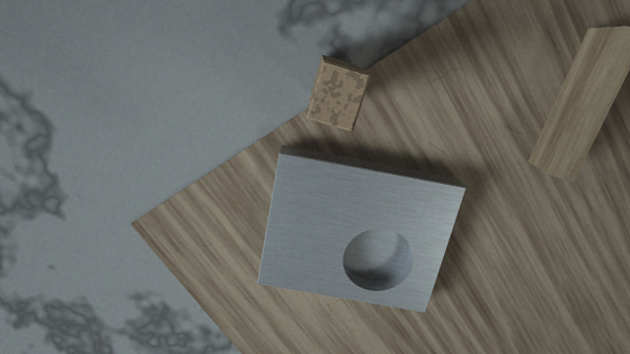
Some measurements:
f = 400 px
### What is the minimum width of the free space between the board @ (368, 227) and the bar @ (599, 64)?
1.4 in

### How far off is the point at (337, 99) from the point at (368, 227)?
3.5 in

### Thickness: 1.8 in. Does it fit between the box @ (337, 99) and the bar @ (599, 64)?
yep

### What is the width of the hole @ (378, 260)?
1.4 in

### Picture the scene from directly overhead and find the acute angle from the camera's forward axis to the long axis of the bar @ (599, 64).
13 degrees

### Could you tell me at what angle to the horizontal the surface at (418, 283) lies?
0 degrees

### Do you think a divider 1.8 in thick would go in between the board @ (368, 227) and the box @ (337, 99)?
nope

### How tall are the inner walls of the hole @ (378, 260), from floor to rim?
0.4 in

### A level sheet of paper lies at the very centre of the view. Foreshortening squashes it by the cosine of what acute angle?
18 degrees

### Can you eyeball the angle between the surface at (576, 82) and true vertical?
0 degrees

